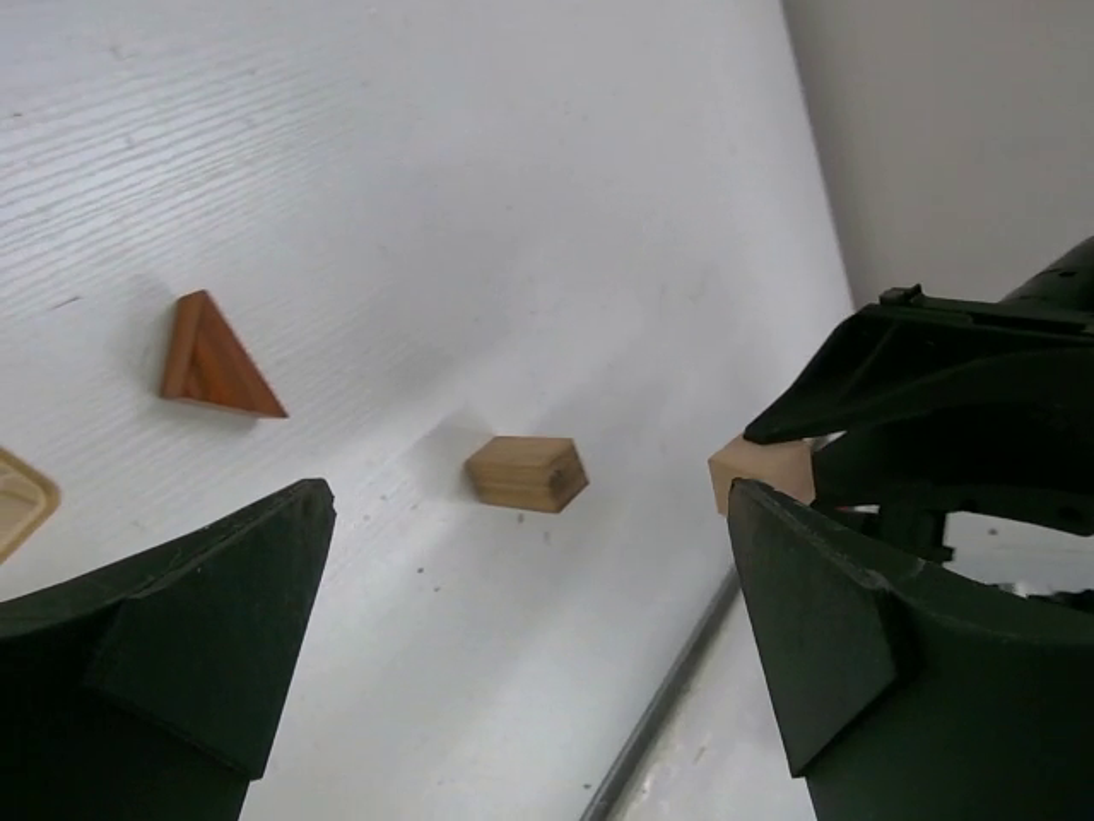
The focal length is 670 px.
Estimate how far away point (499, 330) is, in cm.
39.8
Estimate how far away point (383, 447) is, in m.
0.34
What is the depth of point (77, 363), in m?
0.25
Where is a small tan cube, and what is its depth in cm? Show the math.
Pixel: (518, 471)
Opposite edges: (468, 472), (585, 476)
Span in the image = sqrt((585 - 468)^2 + (476 - 472)^2) = 117 px
Actual span ≈ 6.7 cm
Distance = focal length * actual span / span in the image = 670 * 6.7 / 117 = 38.4 cm
